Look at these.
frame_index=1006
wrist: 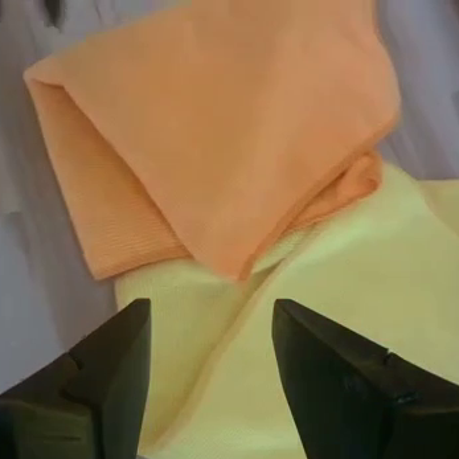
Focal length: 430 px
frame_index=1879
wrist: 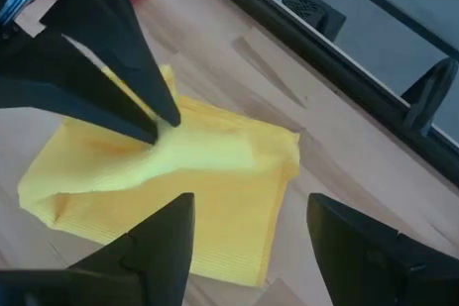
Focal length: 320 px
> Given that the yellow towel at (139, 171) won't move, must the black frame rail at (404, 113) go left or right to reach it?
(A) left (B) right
(A)
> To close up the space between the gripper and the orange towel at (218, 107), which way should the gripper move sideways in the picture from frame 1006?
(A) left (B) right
(B)
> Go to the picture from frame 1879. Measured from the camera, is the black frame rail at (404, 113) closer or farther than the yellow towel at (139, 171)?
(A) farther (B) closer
(A)
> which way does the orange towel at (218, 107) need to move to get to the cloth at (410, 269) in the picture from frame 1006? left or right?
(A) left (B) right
(B)
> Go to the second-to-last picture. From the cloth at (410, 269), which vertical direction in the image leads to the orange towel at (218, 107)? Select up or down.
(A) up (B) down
(A)
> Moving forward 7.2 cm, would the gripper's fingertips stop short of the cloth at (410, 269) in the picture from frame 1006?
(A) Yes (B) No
(A)
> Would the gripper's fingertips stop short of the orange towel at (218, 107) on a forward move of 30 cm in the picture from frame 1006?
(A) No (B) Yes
(A)
